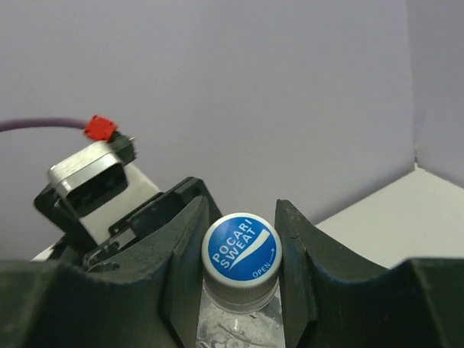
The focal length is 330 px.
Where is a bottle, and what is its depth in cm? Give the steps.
Position in the image: (235, 307)
Endpoints: (204, 280), (277, 280)
Size in pixels = 277 − 204 = 73 px
Real size ≈ 2.6 cm
Depth = focal length × real size / size in pixels = 330 × 2.6 / 73 = 11.8 cm
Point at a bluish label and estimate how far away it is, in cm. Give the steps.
Position in the image: (242, 240)
Endpoints: (219, 225), (265, 272)
Size in pixels = √((265 − 219)² + (272 − 225)²) = 66 px
Real size ≈ 2.4 cm
Depth = focal length × real size / size in pixels = 330 × 2.4 / 66 = 12.0 cm
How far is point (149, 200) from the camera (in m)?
0.256
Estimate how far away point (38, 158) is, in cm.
56.9
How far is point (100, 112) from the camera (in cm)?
58.3
